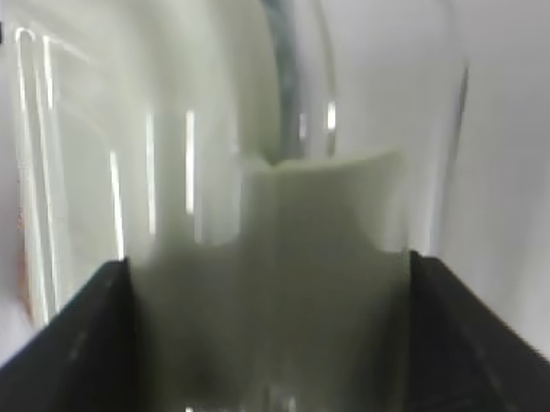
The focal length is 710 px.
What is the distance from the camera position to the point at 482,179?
17.0 centimetres

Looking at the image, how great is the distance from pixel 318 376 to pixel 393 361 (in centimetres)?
1.7

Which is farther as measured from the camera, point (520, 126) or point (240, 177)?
point (520, 126)

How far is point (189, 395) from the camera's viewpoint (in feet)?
0.334

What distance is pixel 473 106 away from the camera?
0.168 meters

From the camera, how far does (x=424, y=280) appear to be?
10.6 centimetres

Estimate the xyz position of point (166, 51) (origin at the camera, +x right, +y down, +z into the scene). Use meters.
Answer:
(-0.014, -0.019, 0.089)

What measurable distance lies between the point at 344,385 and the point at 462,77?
98 mm

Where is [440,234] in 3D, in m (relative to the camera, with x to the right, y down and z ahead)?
(0.043, 0.007, 0.185)

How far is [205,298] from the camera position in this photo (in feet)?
0.303

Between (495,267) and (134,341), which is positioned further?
(495,267)

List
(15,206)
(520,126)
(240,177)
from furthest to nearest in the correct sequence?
(15,206)
(520,126)
(240,177)

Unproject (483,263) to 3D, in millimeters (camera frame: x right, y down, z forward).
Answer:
(51, 14, 176)

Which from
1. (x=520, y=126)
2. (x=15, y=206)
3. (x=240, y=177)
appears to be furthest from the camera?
(x=15, y=206)

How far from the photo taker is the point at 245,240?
86mm

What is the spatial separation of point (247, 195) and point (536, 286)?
0.339 feet

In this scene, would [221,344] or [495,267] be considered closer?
[221,344]

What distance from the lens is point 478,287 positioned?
17.9 centimetres

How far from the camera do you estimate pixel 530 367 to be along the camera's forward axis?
0.085m

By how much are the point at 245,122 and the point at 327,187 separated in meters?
0.012

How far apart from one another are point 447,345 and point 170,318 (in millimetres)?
37

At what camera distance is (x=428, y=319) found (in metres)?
0.100

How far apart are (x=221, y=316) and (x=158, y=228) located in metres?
0.014
